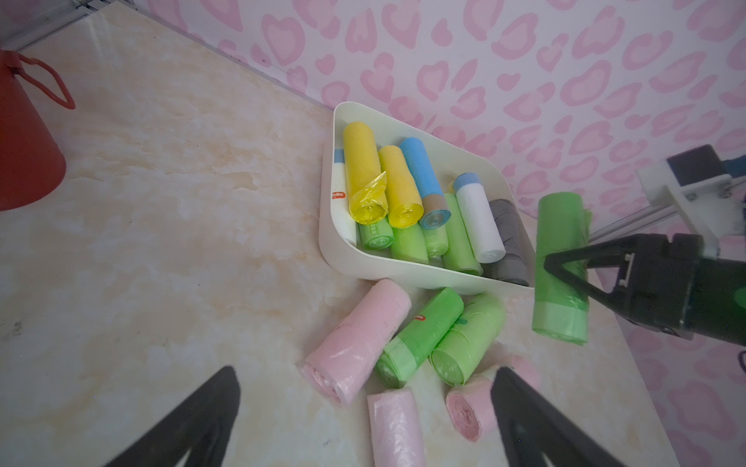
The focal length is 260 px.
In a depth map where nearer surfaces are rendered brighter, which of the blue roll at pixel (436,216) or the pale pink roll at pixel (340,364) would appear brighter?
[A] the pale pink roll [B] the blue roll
[A]
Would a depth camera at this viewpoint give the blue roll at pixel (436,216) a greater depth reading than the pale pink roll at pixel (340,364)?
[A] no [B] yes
[B]
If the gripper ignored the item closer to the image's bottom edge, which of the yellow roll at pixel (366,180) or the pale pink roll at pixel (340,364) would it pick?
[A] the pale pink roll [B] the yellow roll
[B]
